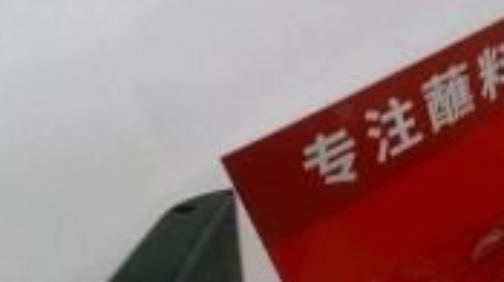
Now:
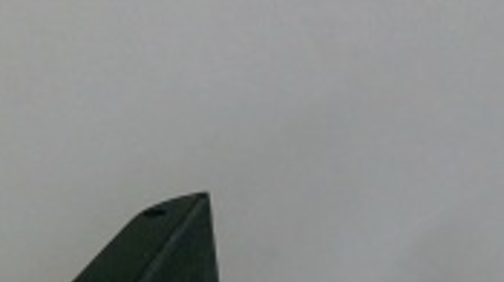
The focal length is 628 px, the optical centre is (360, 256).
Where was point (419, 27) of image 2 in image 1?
[287, 100]
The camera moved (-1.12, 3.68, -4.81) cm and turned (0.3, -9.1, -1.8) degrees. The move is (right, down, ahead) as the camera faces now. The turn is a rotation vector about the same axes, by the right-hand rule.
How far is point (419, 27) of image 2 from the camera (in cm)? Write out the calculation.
Same point in image 1: (287, 100)
Lens distortion: small
Without the rotation = (287, 100) rotated by (-0.3, 9.1, 1.8) degrees = (392, 104)
Shift in y = 104 - 27 = 77 px
Pixels from centre = 104 - 256 = -152 px
Depth = (focal length * move down - pixels from centre * move ahead) / shift = (628 * 3.68 - (-152) * (-4.81)) / 77 = (2311.04 - 731.12) / 77 = 1579.92 / 77 = 20.5 cm
